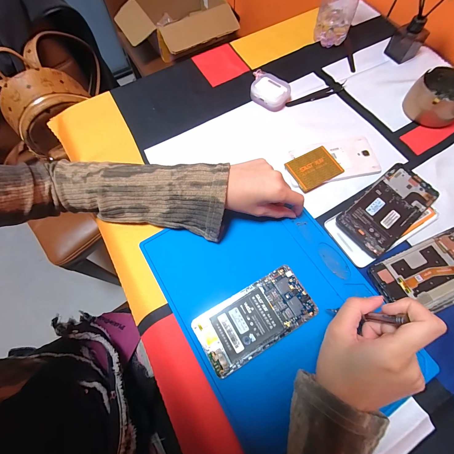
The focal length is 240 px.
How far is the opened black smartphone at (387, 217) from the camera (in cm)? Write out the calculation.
Opposite edges: (353, 242), (419, 177)
True size across the line of sight: about 13.2 cm
Size in the image = sqrt((419 - 353)^2 + (242 - 177)^2) = 93 px
Depth = focal length * true size / size in the image = 240 * 13.2 / 93 = 34.1 cm
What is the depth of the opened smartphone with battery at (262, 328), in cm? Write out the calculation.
Opposite edges: (204, 352), (303, 286)
True size across the line of sight: about 14.5 cm
Size in the image = sqrt((303 - 204)^2 + (352 - 286)^2) = 119 px
Depth = focal length * true size / size in the image = 240 * 14.5 / 119 = 29.2 cm
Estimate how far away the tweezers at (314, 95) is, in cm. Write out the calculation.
Opposite edges: (288, 107), (342, 83)
True size across the line of sight: about 10.7 cm
Size in the image = sqrt((342 - 288)^2 + (107 - 83)^2) = 59 px
Depth = focal length * true size / size in the image = 240 * 10.7 / 59 = 43.5 cm
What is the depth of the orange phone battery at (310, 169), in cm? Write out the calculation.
Opposite edges: (294, 179), (333, 157)
True size across the line of sight: about 6.9 cm
Size in the image = sqrt((333 - 294)^2 + (179 - 157)^2) = 45 px
Depth = focal length * true size / size in the image = 240 * 6.9 / 45 = 36.8 cm
